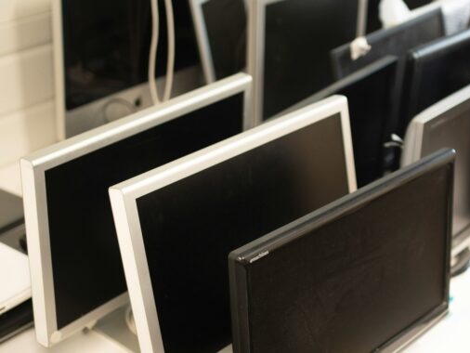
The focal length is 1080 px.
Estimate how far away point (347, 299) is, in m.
1.75
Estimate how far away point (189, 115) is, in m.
1.83
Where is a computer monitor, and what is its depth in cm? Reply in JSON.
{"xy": [86, 203], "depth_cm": 174.1}
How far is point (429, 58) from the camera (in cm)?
208.2
